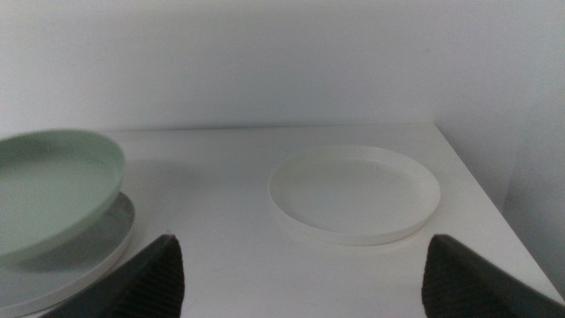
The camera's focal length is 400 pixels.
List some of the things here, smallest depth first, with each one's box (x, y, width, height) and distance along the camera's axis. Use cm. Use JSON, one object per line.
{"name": "white plate", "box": [0, 193, 134, 124], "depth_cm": 35.5}
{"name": "green plate", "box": [0, 130, 125, 134], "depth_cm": 41.8}
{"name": "white plate", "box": [268, 145, 172, 101], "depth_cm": 45.8}

